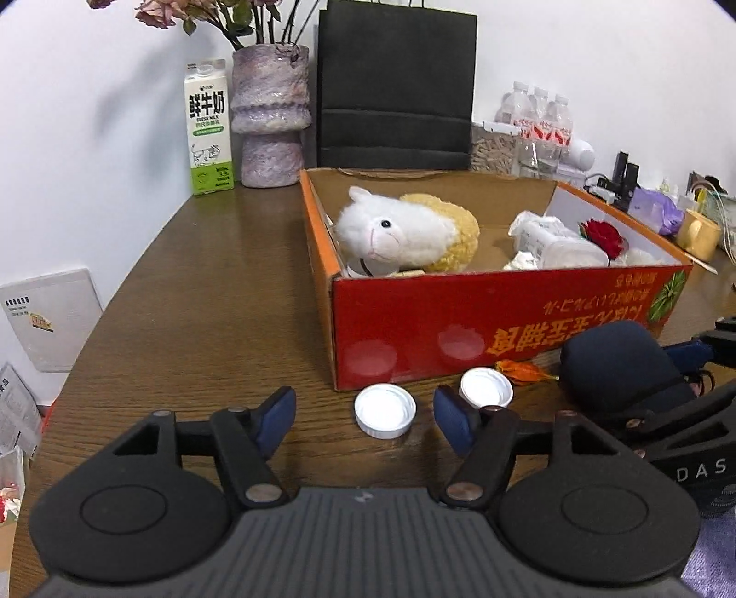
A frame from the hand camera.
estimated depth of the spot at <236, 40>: 0.379m.
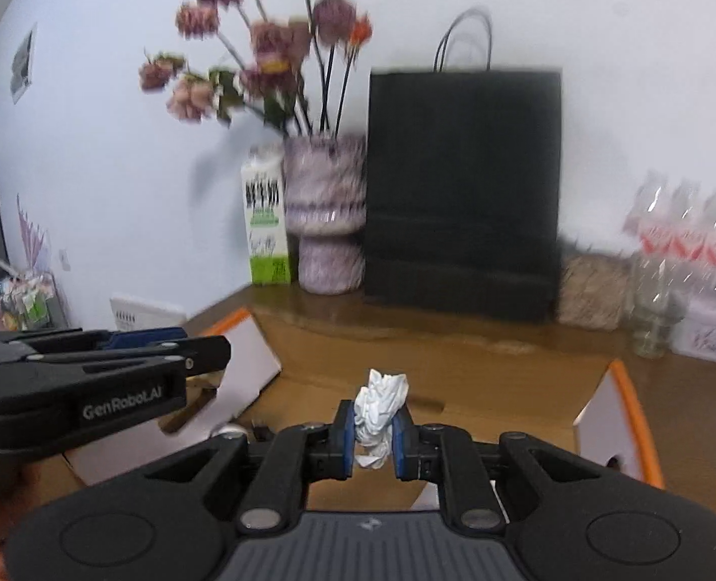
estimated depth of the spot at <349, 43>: 0.337m.
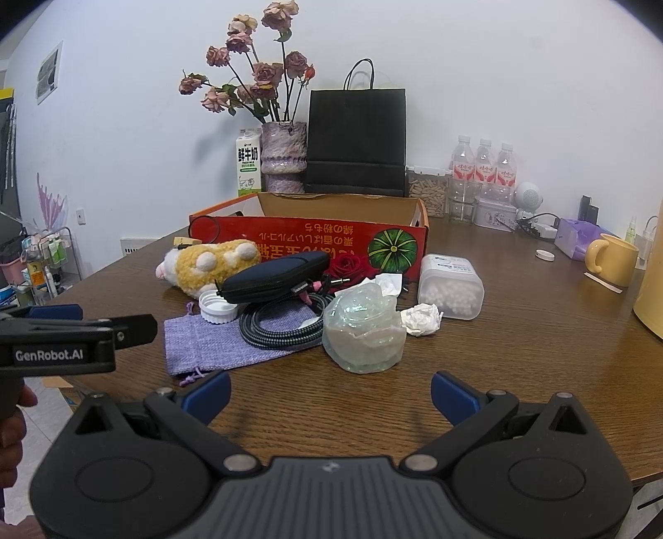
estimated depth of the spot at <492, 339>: 0.268m.
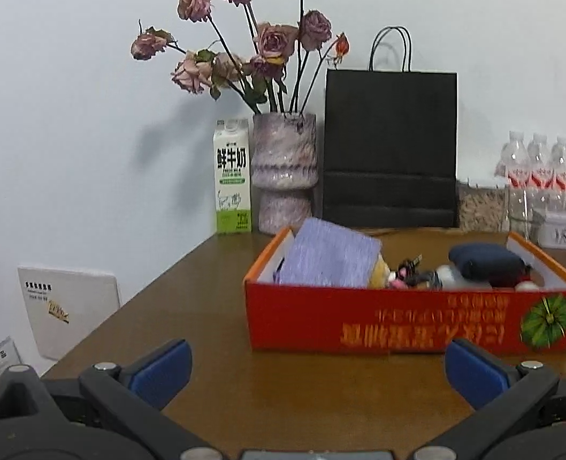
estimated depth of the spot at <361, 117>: 0.723m.
